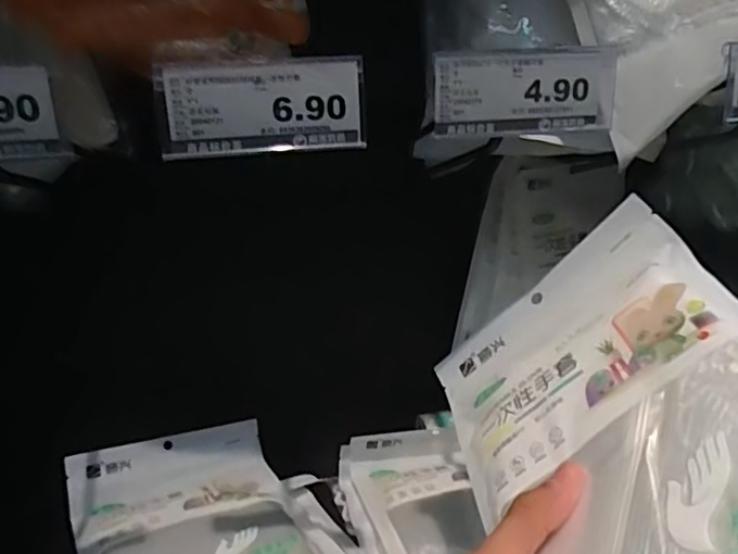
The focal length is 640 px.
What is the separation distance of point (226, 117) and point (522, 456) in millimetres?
222

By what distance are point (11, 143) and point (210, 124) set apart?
90mm

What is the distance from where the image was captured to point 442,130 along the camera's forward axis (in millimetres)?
332

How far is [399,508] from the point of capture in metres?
0.51

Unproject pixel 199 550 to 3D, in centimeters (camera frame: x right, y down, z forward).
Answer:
(-11.6, 18.7, 43.6)

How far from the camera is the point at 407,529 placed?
491mm

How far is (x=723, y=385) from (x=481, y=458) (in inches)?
5.14

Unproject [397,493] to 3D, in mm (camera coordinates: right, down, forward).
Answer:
(24, 182, 535)

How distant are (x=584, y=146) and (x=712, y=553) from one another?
339 mm

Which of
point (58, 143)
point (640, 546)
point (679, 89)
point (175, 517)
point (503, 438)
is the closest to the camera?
point (640, 546)

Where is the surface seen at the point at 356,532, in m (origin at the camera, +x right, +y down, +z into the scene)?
(-0.010, 0.206, 0.513)

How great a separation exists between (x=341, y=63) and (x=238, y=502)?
13.92 inches

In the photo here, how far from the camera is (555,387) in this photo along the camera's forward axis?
1.087 ft

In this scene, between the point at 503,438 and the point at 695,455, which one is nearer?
the point at 695,455

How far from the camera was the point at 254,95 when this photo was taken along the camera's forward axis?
0.999 ft

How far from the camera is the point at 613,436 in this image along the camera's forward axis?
287 mm

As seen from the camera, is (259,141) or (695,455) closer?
(695,455)

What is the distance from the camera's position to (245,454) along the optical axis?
585 mm

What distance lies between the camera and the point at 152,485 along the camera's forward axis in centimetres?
54.9

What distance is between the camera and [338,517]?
55.0 centimetres

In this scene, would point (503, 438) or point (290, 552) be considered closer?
point (503, 438)

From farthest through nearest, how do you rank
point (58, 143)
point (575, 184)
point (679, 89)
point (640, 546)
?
point (575, 184)
point (679, 89)
point (58, 143)
point (640, 546)
